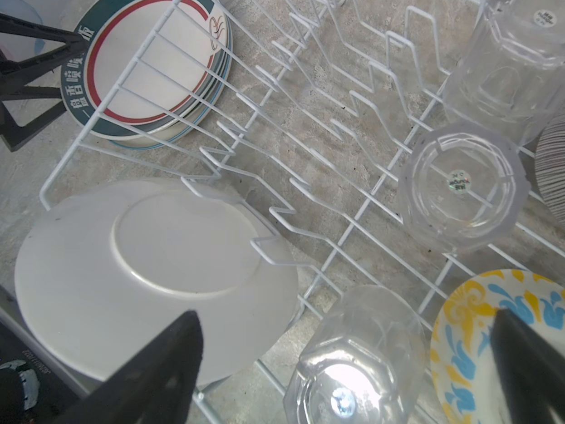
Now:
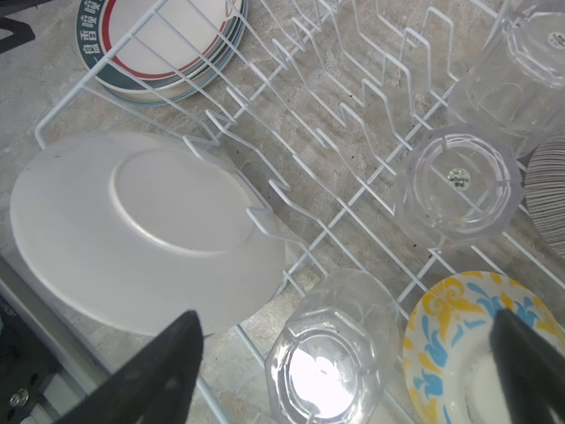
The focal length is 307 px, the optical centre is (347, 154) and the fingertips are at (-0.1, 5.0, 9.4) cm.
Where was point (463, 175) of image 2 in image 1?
[463, 176]
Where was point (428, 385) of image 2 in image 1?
[459, 399]
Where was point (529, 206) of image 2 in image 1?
[543, 194]
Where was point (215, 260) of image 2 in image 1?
[224, 299]
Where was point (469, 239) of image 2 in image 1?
[479, 243]
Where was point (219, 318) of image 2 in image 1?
[237, 358]
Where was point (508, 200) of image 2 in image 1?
[514, 196]
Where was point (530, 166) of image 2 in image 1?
[538, 151]
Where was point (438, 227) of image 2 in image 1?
[444, 235]
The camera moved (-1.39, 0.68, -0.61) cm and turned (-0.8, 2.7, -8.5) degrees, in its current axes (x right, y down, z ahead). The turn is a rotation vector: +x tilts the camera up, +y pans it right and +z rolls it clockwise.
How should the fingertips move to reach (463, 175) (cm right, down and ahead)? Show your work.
Same point in image 1: (463, 176)
Lens distortion: small
With the camera's turn undone = (463, 176) rotated by (0.8, -2.7, 8.5) degrees = (443, 187)
Disparity in x = 443 - 463 = -20 px
Pixels from centre = 443 - 347 = 96 px
Depth = (focal length × move right - pixels from centre × move ahead) / disparity = (307 × (-1.39) - 96 × (-0.61)) / (-20) = (-426.73 - (-58.56)) / (-20) = -368.17 / (-20) = 18.4 cm
Right of the camera = (x - centre x) × depth / focal length = (463 - 347) × 18.4 / 307 = 7.0 cm
Down from the camera = (y - centre y) × depth / focal length = (175 - 154) × 18.4 / 307 = 1.3 cm
Offset = (right, down, depth) - fingertips = (7.0, 1.3, 18.4) - (-0.1, 5.0, 9.4) = (7.1, -3.7, 9.0) cm
Between the fingers? no
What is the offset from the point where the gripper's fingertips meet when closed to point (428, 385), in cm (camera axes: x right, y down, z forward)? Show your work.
Same point in image 1: (459, 399)
Lens distortion: small, but non-square pixels can throw off triangulation
Estimated depth ≈ 19.7 cm
Right of the camera ≈ 5.3 cm
Down from the camera ≈ 14.0 cm
Offset = (right, down, depth) - fingertips = (5.3, 14.0, 19.7) - (-0.1, 5.0, 9.4) = (5.4, 9.0, 10.3) cm
Between the fingers? no
